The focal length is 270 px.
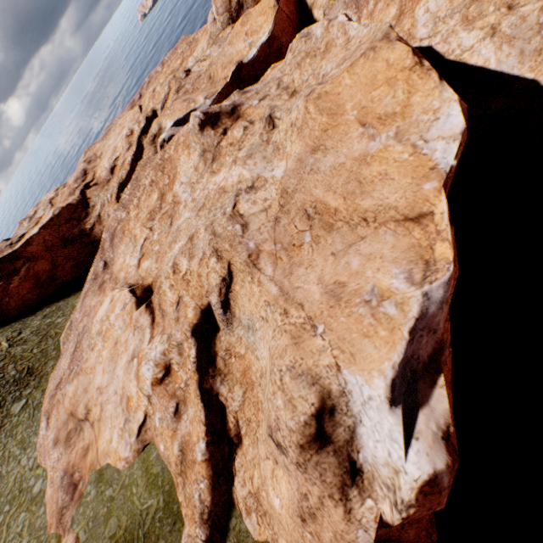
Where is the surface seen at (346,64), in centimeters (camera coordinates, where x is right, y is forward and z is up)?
(498, 1802, 1377)

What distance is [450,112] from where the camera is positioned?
13148 mm

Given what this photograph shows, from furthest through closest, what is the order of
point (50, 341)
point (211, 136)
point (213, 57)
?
point (213, 57)
point (50, 341)
point (211, 136)

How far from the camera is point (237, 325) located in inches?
647

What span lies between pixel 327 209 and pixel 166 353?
13.4 metres

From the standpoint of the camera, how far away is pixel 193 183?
27.7m

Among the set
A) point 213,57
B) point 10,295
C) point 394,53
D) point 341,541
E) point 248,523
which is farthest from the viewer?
point 213,57

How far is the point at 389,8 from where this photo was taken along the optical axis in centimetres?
2630

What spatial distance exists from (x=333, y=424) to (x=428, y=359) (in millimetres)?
4461

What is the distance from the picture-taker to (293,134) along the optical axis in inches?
747

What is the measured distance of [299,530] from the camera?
11.1m

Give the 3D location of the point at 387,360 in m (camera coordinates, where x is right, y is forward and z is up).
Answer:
(4.26, 9.98, -3.26)

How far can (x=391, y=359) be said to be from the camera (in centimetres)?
995

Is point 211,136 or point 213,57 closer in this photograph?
point 211,136

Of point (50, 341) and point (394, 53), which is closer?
point (394, 53)

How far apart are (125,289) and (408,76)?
89.0 feet

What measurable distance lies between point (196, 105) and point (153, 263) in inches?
871

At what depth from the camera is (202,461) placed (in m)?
14.4

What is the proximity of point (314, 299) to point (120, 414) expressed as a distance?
1652cm

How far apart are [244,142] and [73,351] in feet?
82.0

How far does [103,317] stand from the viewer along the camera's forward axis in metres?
24.7

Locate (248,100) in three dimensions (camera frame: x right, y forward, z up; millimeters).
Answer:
(-2390, 27812, 17513)

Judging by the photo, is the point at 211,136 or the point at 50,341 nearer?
the point at 211,136
